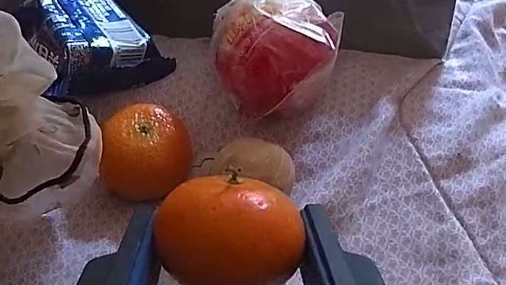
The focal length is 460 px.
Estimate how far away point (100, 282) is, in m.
0.086
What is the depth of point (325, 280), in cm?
8.7
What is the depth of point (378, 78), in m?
0.211
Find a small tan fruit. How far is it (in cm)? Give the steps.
Position in the image: (258, 164)
Endpoints: (218, 152), (295, 172)
Apparent size = sqrt((295 - 218)^2 + (172 - 152)^2) = 80 px
Actual size: about 2.8 cm
Distance = focal length * actual size / apparent size = 460 * 2.8 / 80 = 16.1 cm
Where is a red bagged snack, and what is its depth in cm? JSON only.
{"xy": [272, 57], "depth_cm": 16.5}
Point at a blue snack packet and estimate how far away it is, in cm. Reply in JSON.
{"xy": [89, 34], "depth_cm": 19.6}
